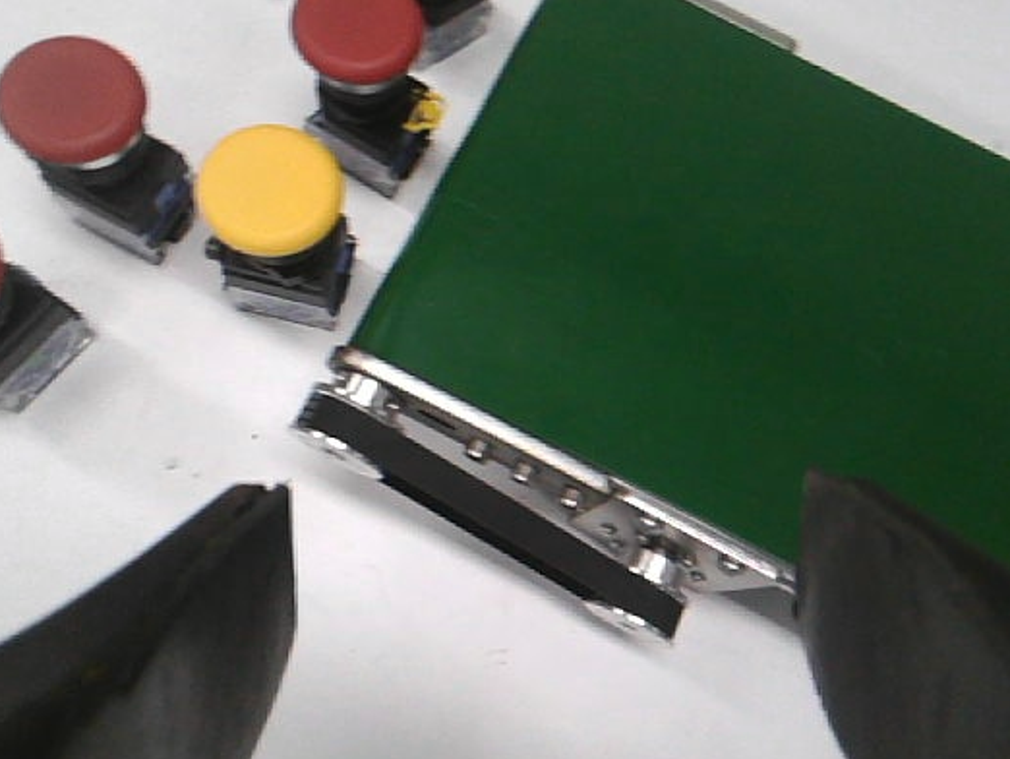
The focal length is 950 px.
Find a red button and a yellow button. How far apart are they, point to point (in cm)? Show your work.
Red button: at (70, 95), depth ≈ 25.3 cm
Yellow button: at (267, 188), depth ≈ 25.3 cm
Gap in the image plane ≈ 5.7 cm
Depth gap = 25.3 - 25.3 = 0.0 cm
Total distance = √(gap in the image plane² + depth gap²) = √(5.7² + 0.0²) = 5.7 cm
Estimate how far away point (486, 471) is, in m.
0.265
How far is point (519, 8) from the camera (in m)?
0.369
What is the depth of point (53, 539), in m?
0.288
